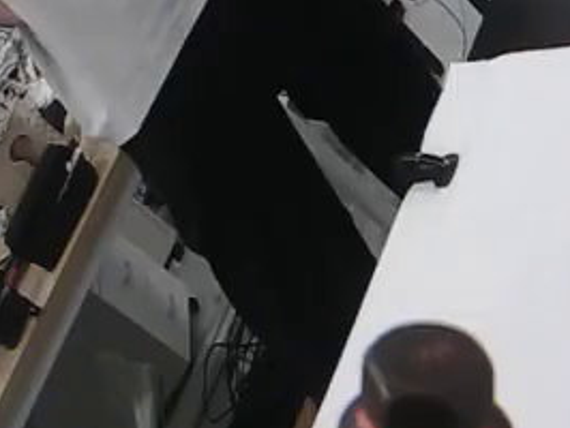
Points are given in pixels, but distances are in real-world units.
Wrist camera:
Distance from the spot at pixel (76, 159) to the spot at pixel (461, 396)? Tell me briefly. Around 143.8 centimetres.
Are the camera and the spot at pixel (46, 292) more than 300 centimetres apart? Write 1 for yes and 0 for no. 0
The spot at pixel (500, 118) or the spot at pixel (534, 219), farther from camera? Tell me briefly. the spot at pixel (500, 118)
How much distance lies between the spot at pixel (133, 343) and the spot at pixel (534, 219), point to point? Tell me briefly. The distance is about 154.9 centimetres.
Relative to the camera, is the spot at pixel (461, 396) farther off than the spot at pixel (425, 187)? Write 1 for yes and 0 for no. 0
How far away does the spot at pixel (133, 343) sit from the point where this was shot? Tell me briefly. Somewhere near 208.0 centimetres.
